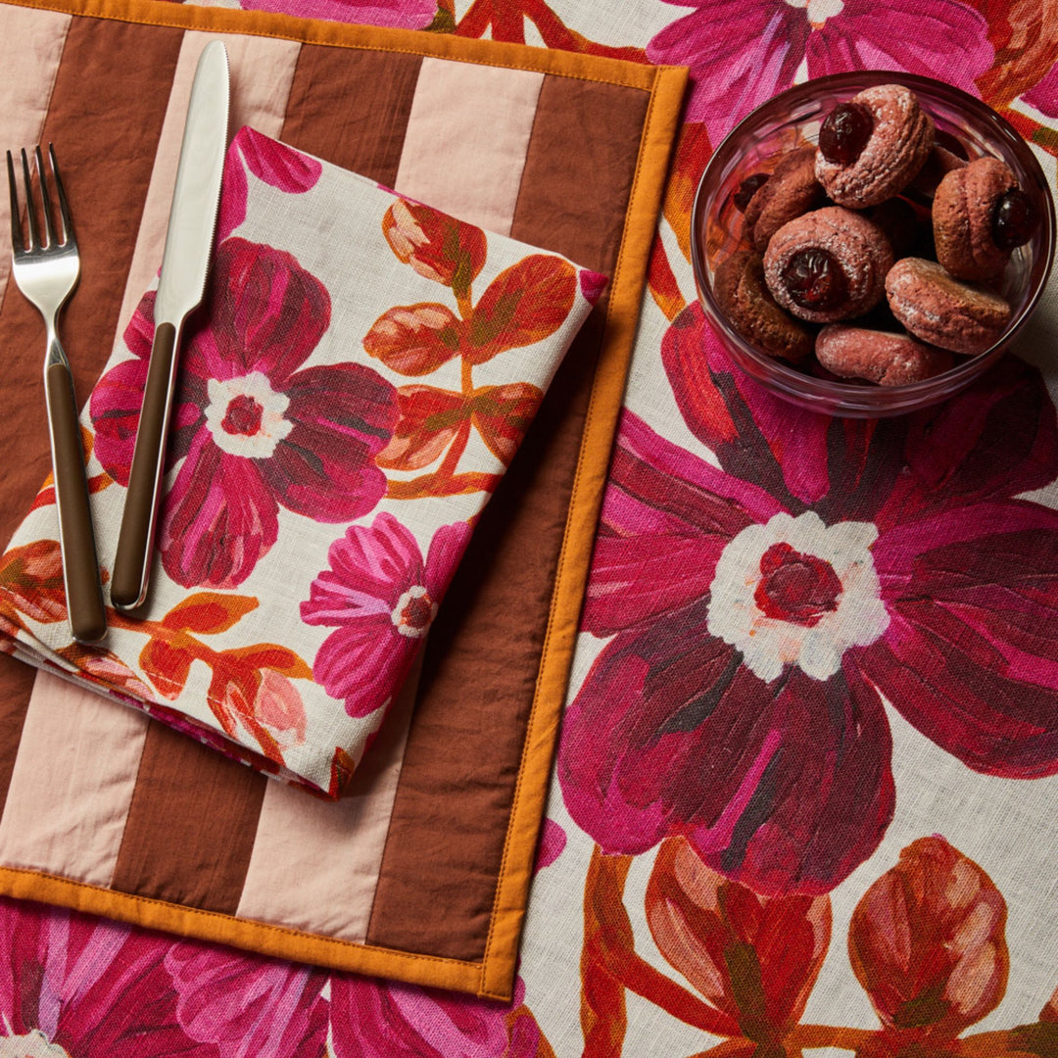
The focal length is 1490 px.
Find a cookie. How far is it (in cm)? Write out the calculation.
Position in the image: (878, 356)
Opposite edges: (816, 346), (951, 367)
Size in pixels = √((951 − 816)² + (367 − 346)²) = 137 px
Physical size ≈ 4.9 cm
Depth = focal length × physical size ÷ size in pixels = 1490 × 4.9 ÷ 137 = 53.3 cm
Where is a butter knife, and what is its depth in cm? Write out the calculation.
Position in the image: (173, 315)
Opposite edges: (122, 607), (220, 44)
Size in pixels = √((220 − 122)² + (607 − 44)²) = 571 px
Physical size ≈ 23.6 cm
Depth = focal length × physical size ÷ size in pixels = 1490 × 23.6 ÷ 571 = 61.6 cm
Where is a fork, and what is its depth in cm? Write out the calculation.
Position in the image: (50, 296)
Opposite edges: (24, 148), (88, 639)
Size in pixels = √((88 − 24)² + (639 − 148)²) = 495 px
Physical size ≈ 20.3 cm
Depth = focal length × physical size ÷ size in pixels = 1490 × 20.3 ÷ 495 = 61.1 cm
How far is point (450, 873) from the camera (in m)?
0.613
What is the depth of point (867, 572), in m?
0.615
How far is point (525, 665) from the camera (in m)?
0.620
